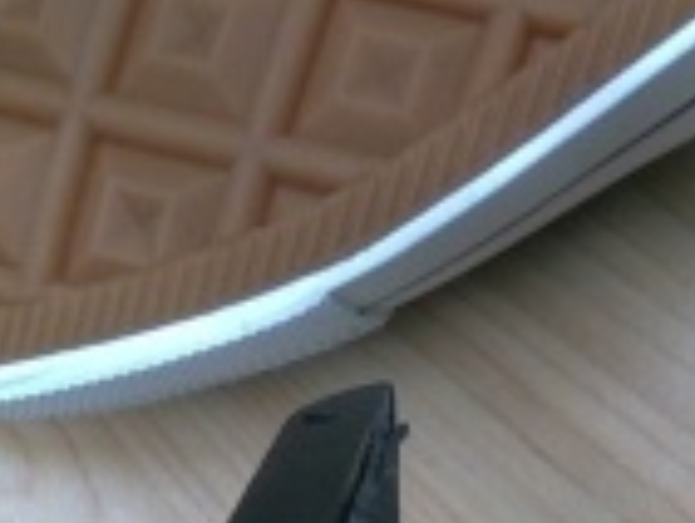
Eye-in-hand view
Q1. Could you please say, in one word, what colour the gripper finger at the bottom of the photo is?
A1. Black

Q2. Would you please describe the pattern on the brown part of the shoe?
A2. It has a raised grid with nested diamond or square shapes, bordered by a ribbed edge.

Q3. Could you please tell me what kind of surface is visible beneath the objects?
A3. A light wood-grain surface

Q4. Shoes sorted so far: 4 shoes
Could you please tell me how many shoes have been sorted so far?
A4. So far, 4 shoes have been sorted.

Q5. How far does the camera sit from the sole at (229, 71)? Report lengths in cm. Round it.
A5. From the viewpoint of this photo, the sole at (229, 71) is 13 cm away.

